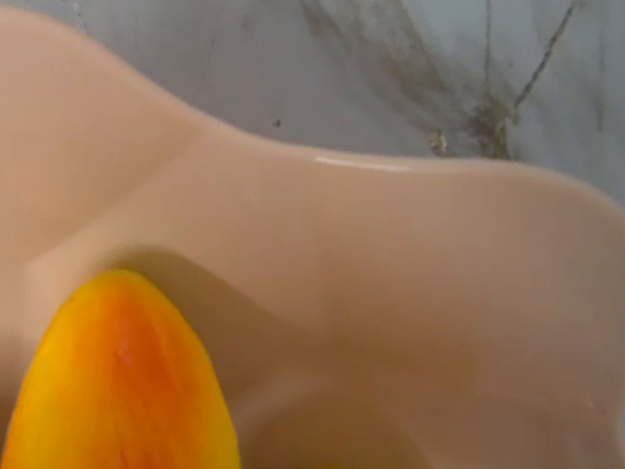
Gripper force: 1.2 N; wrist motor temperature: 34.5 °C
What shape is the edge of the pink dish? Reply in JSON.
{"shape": "wavy"}
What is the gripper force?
The gripper force is 1.2 N.
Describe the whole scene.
A yellow and orange fruit, which looks like a mango, sits in a pale pink dish with a wavy rim. The dish rests on a grey, marble-like surface with brown veins and dark cracks.
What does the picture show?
A close view of a yellow-orange fruit in a pale pink dish on a grey marbled surface.
From the camera's point of view, is the mango near (121, 433) or pixel (153, 21) farther away?
pixel (153, 21)
